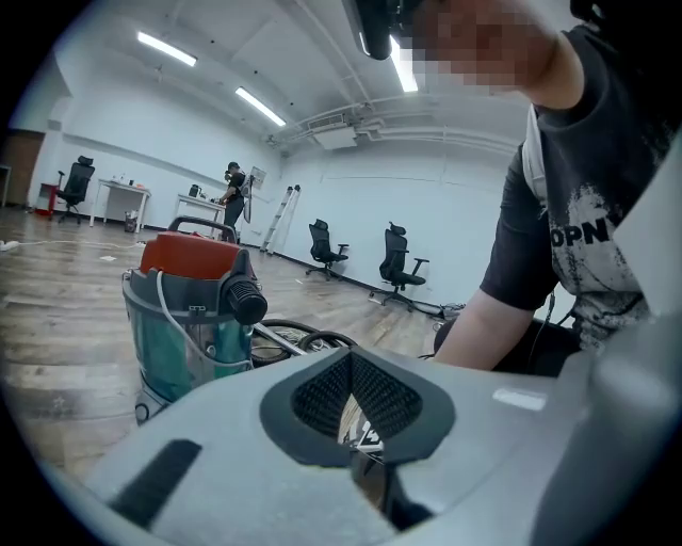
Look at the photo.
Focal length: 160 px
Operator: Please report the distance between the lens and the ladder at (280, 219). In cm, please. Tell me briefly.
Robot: Relative to the camera, the ladder at (280, 219) sits at a depth of 363.1 centimetres.
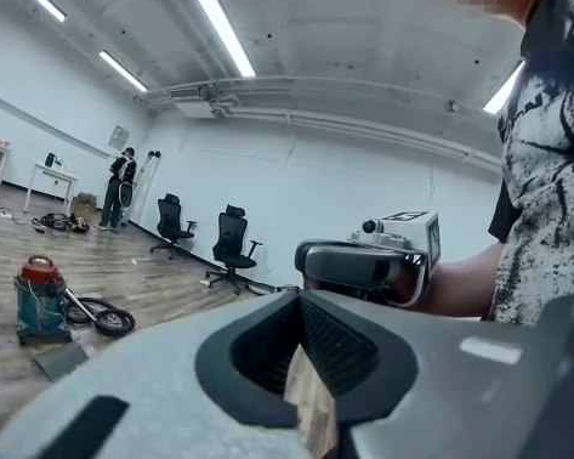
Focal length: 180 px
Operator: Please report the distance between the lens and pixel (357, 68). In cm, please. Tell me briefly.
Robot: Relative to the camera, pixel (357, 68) sits at a depth of 202.8 centimetres.
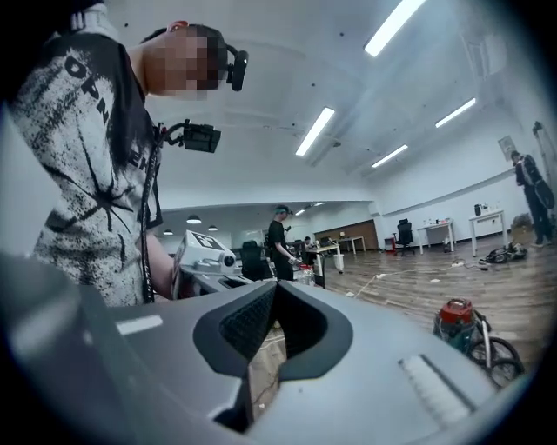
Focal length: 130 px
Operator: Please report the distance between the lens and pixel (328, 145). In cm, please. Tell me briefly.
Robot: Relative to the camera, pixel (328, 145) sits at a depth of 304.1 centimetres.
